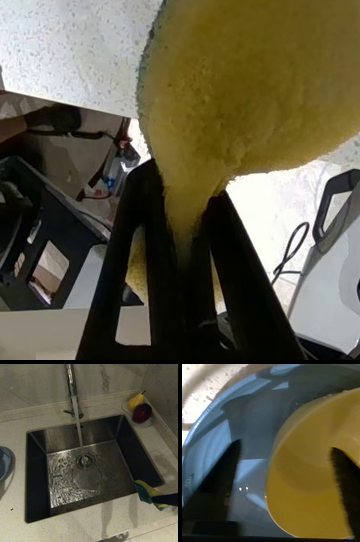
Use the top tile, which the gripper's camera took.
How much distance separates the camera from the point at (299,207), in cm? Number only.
122.1
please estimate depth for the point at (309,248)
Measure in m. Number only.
1.194
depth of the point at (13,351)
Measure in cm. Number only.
30.7
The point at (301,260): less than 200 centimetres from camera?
yep
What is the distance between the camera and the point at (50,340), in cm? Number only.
33.4
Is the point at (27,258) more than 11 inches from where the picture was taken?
yep
